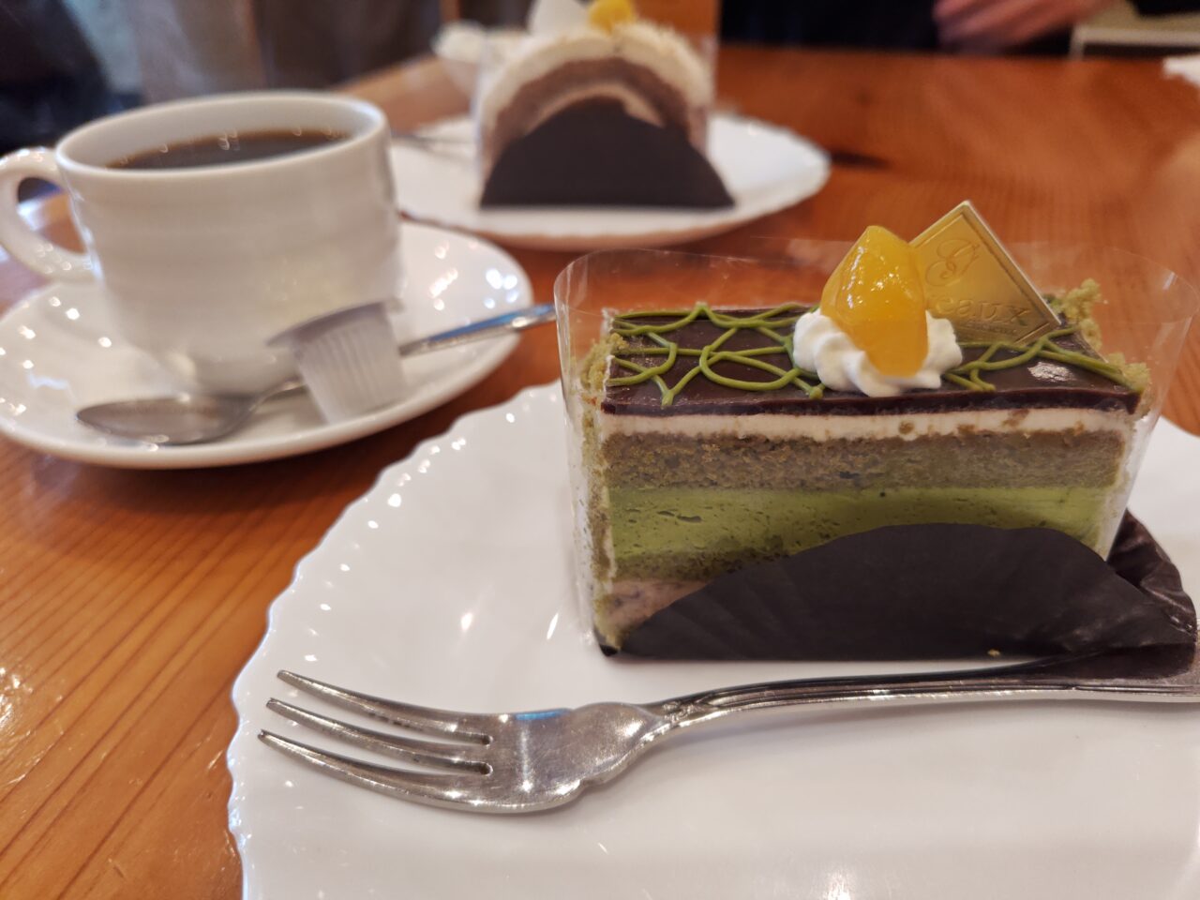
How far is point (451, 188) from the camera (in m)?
0.346
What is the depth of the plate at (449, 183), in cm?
35.7
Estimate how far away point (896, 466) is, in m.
0.131
